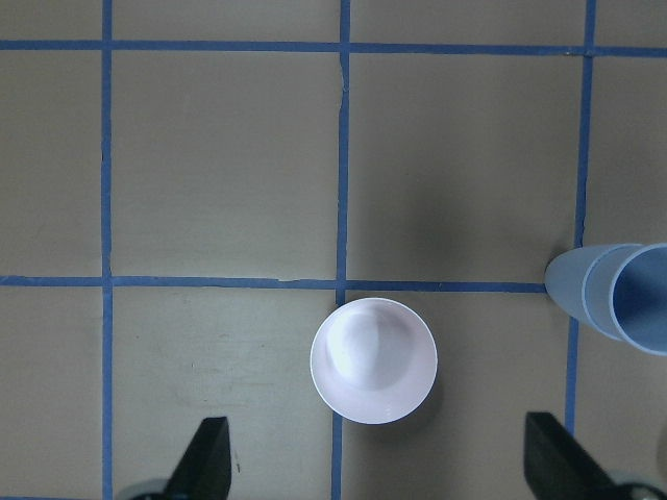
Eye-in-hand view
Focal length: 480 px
How broad is the pale pink bowl at (373, 360)? Tell me briefly.
Answer:
The pale pink bowl at (373, 360) measures 11.8 centimeters across.
I want to know how far the pale pink bowl at (373, 360) is from the camera. Use a full sentence.
Answer:
The camera's distance to the pale pink bowl at (373, 360) comes out to 48.5 centimeters.
